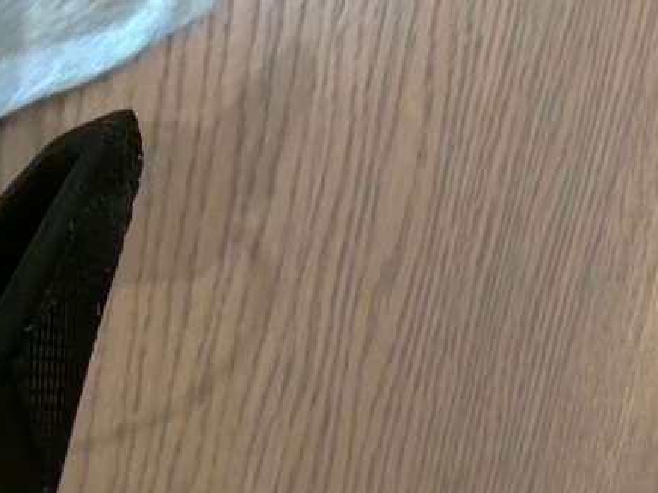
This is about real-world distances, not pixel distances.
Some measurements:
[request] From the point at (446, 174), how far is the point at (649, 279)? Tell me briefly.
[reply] 4.6 inches
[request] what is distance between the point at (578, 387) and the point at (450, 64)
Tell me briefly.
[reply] Looks like 6.7 inches.
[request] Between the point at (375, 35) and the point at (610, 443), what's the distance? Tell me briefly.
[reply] Around 9.2 inches, point to point.
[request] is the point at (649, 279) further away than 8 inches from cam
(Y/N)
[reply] Y
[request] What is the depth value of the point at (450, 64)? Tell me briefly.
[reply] Depth: 13.8 inches.
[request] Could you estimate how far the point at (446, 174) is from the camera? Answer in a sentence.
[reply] The point at (446, 174) sits about 14.6 inches away.
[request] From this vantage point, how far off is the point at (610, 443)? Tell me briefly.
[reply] 17.9 inches or so.
